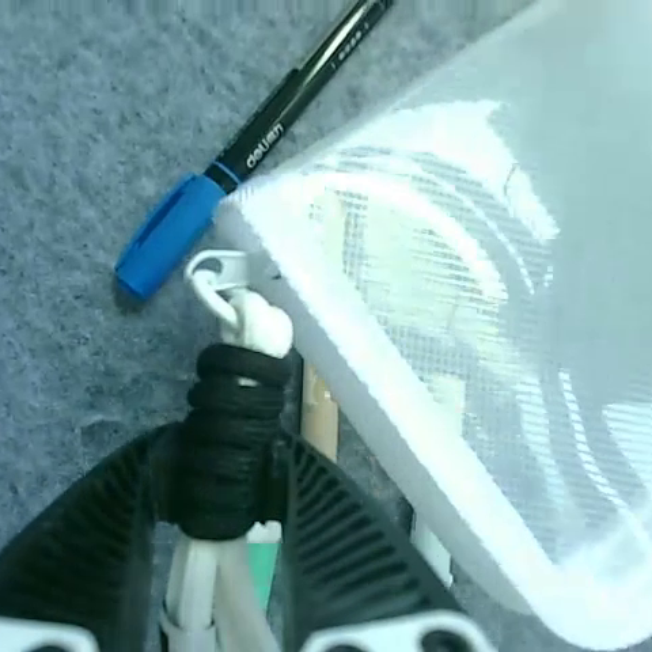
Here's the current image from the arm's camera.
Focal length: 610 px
- For my lab report, what is the width of the blue pen cap at 175,224?
- 1.6 cm
- What would the blue pen cap at 175,224 measure tip to tip?
(A) 6.8 cm
(B) 4.0 cm
- B
- Let me know the depth of the blue pen cap at 175,224.
(A) 17.7 cm
(B) 10.5 cm
- A
